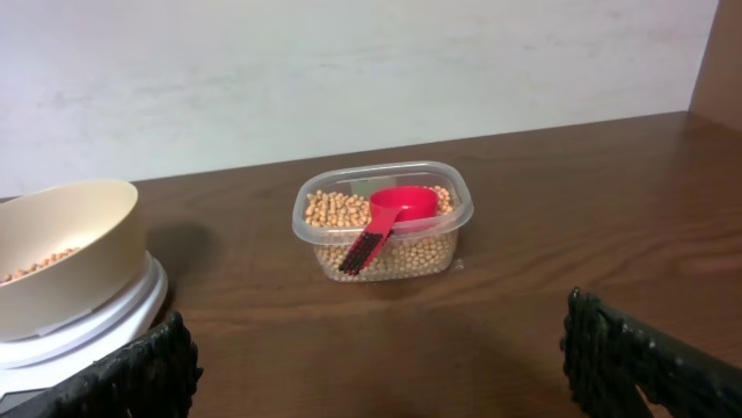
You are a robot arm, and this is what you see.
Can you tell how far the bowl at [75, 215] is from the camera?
around 376 millimeters

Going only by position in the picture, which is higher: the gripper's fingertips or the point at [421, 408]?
the gripper's fingertips

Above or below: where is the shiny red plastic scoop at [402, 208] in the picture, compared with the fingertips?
above

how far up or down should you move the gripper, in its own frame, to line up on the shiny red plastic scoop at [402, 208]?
72 millimeters down

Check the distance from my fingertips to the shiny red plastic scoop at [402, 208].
around 251 millimeters

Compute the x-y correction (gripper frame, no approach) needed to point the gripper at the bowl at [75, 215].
296 millimeters to the left; 93 millimeters down

